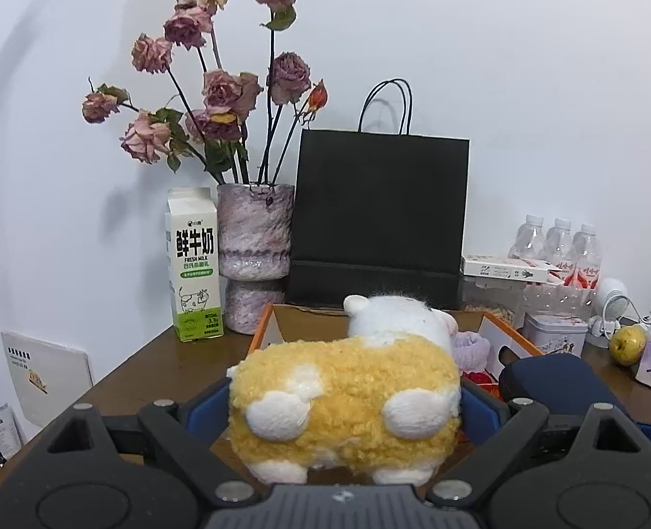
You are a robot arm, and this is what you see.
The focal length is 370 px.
Looking at this photo, is the point at (73, 330) or the point at (335, 333) farther from where the picture was taken? Format: JSON -> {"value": "point at (73, 330)"}
Estimate depth: the point at (475, 149). Answer in centimeters. Round it. Format: JSON -> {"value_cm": 60}
Find the real distance, not the image one, between the point at (496, 163) and the point at (295, 378). Answer in centimeters. Round it. Format: JSON -> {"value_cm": 61}
